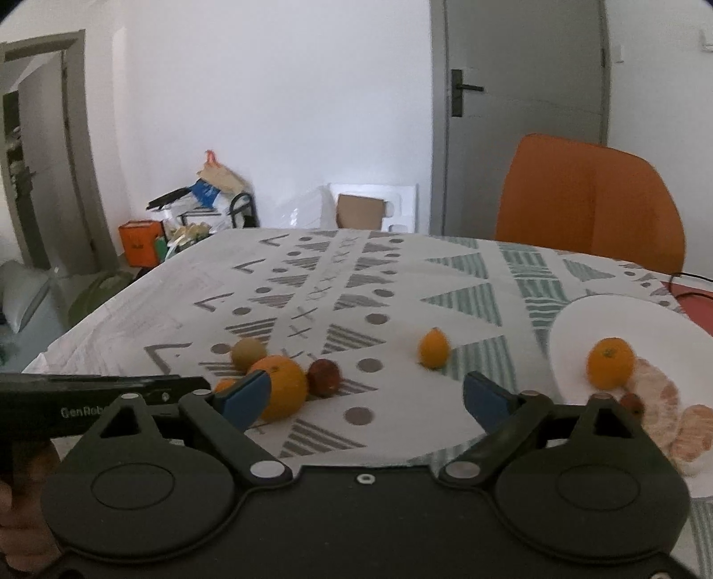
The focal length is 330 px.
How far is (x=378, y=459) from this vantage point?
0.17 metres

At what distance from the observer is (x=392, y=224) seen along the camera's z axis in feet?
5.53

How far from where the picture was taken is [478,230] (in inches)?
63.00

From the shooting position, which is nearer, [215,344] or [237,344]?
[237,344]

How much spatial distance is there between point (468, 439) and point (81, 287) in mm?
2859

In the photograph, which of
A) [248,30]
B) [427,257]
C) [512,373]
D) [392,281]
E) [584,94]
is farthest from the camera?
[248,30]

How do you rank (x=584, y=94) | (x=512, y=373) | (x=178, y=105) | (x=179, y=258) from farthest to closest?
1. (x=178, y=105)
2. (x=584, y=94)
3. (x=179, y=258)
4. (x=512, y=373)

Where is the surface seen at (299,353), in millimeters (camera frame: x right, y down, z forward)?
(-53, 47, 258)

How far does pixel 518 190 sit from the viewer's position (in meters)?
0.57

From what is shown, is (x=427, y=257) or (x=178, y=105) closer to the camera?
(x=427, y=257)

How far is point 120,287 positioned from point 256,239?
209.4 cm

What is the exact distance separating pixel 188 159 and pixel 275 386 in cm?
212.6

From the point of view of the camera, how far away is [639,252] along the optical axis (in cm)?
54.9

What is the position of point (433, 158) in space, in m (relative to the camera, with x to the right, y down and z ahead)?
(0.319, -0.654, 1.485)

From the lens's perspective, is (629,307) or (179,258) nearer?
(629,307)

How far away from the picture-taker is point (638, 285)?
12.54 inches

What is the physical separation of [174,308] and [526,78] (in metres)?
1.63

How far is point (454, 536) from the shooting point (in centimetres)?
3.9

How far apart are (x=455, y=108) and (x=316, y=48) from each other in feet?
2.50

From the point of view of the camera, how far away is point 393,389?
8.79 inches

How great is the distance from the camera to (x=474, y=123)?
1.35 meters

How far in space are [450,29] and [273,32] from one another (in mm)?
906

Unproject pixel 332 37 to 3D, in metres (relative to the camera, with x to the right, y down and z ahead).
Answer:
(-0.168, -1.270, 1.279)
